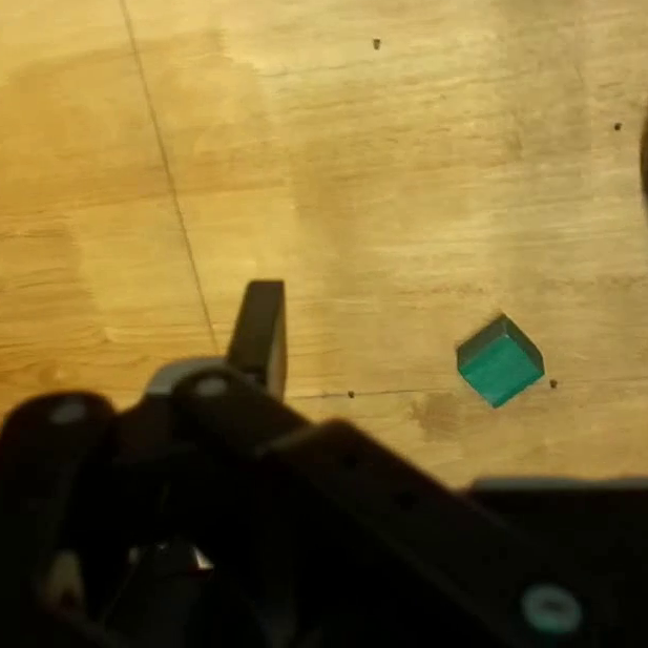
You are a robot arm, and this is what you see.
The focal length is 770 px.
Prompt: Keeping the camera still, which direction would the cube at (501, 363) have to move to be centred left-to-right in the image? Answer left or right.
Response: left

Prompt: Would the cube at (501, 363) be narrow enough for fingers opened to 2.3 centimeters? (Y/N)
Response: N

